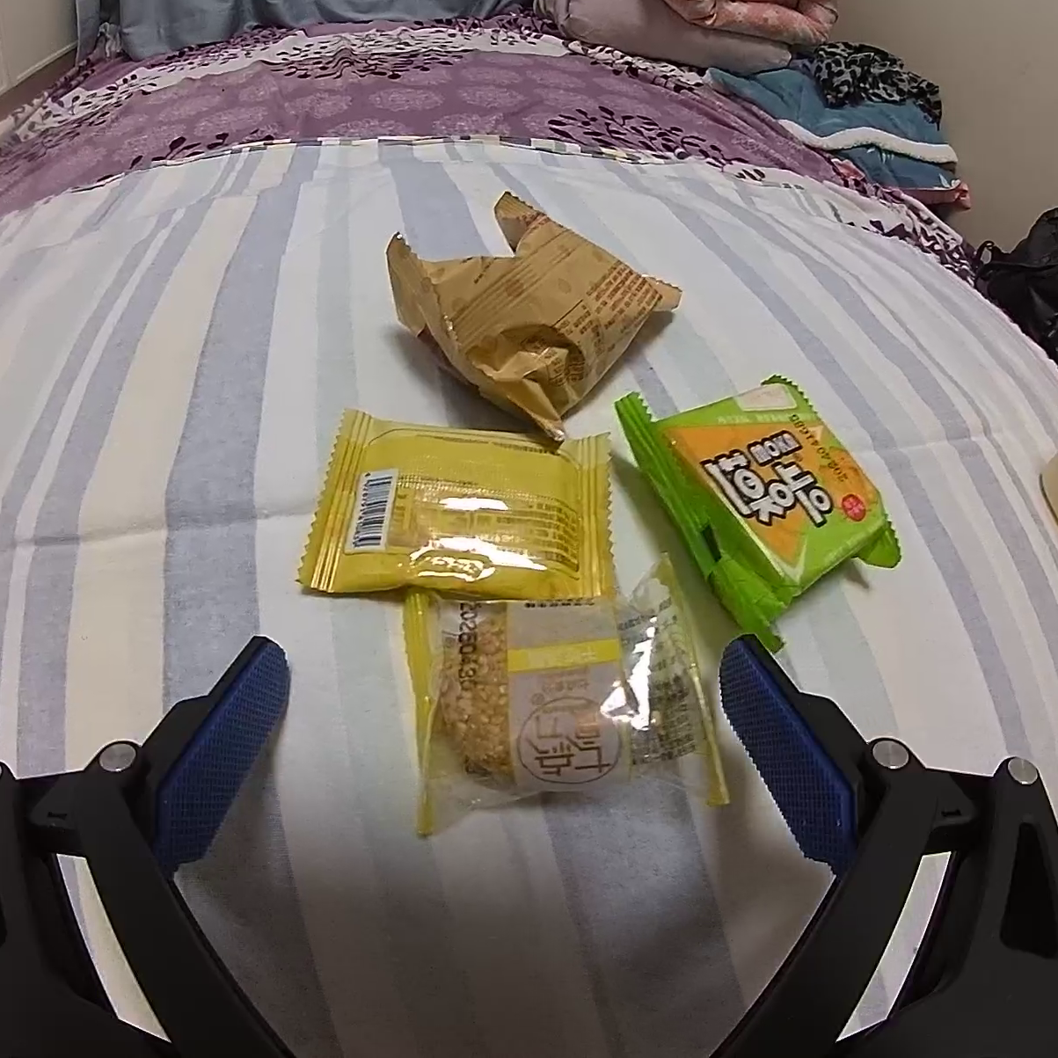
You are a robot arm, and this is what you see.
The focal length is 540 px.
What depth does the camera see the striped bedsheet @ (67, 448) at?

14.1 centimetres

Where along the depth axis is the brown packet @ (531, 325), counting from the camera?

14.5 centimetres

In three-dimensional space, how far apart are the yellow packet @ (439, 507) and the striped bedsheet @ (67, 448)?

13.4 centimetres

how far away is the yellow packet @ (439, 507) from the camera in this shot

13.2 centimetres

